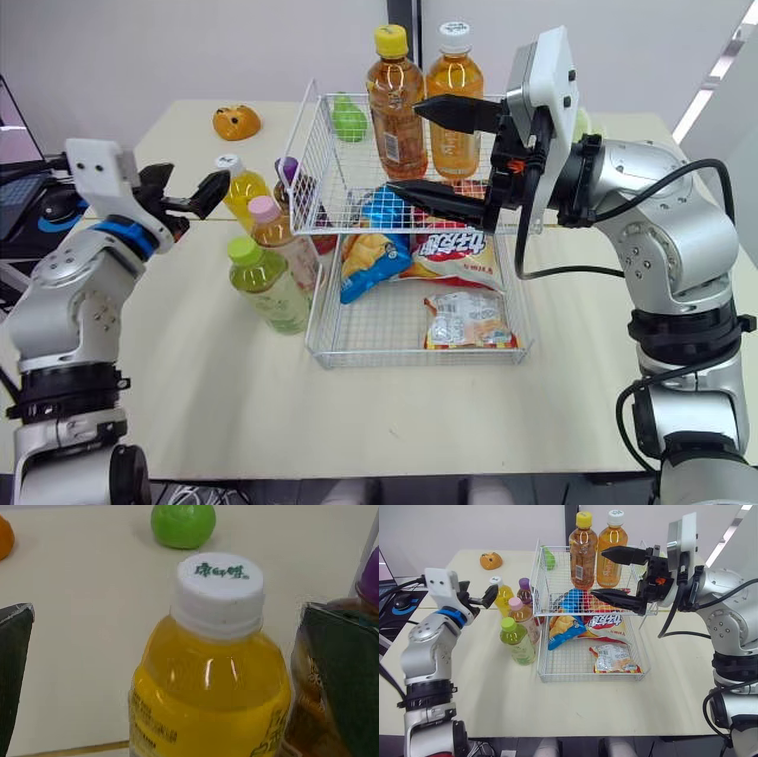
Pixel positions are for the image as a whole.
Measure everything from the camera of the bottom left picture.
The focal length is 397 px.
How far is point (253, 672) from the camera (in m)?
0.12
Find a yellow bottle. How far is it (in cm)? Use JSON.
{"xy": [210, 699], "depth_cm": 12.3}
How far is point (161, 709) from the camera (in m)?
0.13
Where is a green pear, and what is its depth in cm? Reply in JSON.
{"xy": [182, 513], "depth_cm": 43.3}
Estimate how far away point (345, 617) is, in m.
0.09
